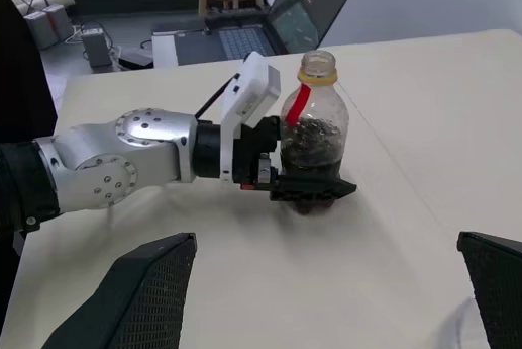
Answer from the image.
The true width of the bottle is 6.0 centimetres.
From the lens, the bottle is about 34.9 centimetres away.
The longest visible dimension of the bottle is 10.9 centimetres.
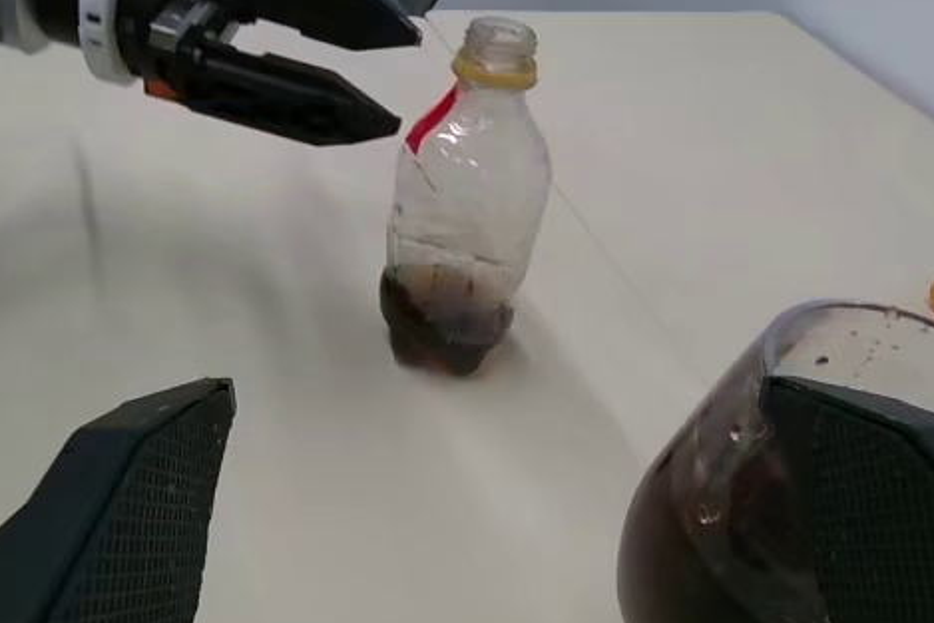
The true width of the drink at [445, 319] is 5.7 centimetres.
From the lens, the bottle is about 30.1 centimetres away.
